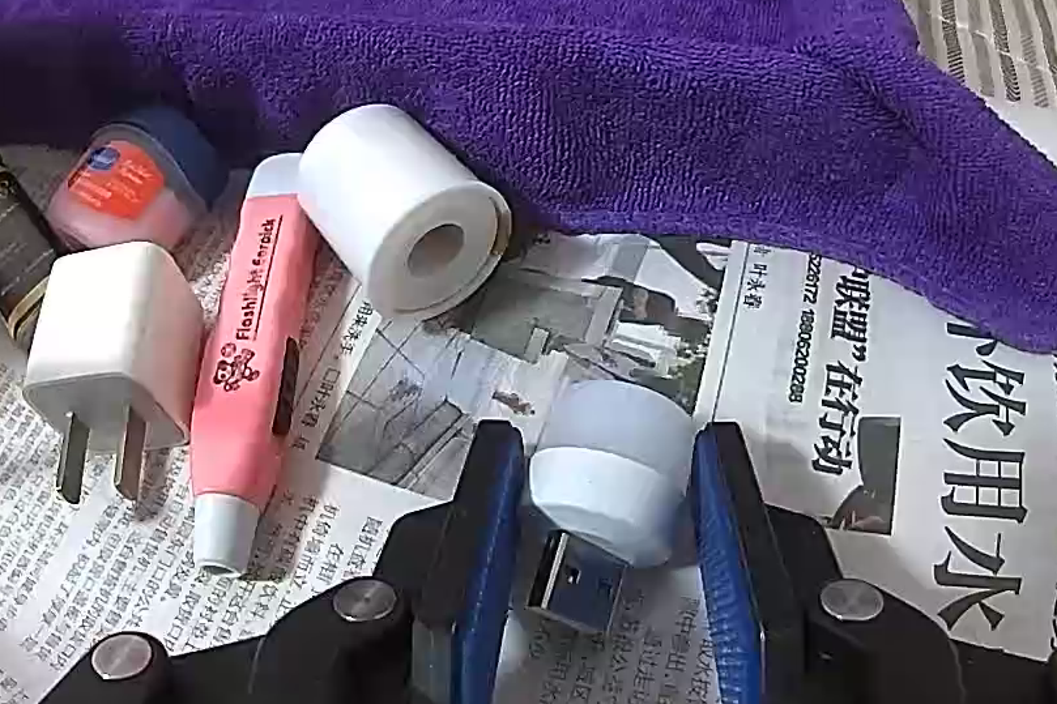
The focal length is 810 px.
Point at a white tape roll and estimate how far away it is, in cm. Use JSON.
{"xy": [404, 207], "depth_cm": 12.8}
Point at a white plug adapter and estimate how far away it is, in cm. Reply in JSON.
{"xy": [110, 350], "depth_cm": 11.2}
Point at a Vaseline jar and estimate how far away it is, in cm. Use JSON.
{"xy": [136, 180], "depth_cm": 14.5}
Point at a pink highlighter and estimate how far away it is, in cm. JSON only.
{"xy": [254, 363], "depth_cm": 12.6}
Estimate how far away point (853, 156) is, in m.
0.14
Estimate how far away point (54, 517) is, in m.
0.12
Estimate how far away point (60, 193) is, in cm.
14.5
